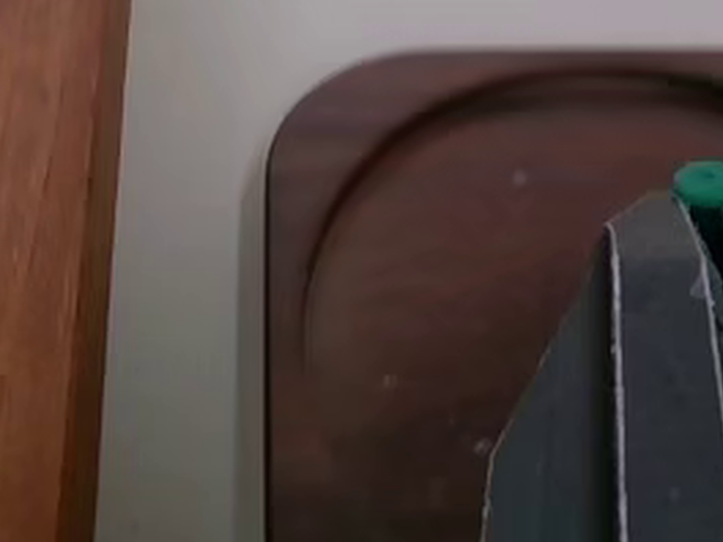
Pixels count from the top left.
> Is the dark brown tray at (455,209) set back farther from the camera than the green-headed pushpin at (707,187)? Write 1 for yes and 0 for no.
1
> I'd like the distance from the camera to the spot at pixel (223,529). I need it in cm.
It's about 11.6 cm away.
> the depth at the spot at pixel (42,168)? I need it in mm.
It's roughly 133 mm from the lens.
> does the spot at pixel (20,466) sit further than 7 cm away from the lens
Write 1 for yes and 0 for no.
1
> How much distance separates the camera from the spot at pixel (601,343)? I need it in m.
Somewhere near 0.074 m.
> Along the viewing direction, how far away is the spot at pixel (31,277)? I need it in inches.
Looks like 4.9 in.
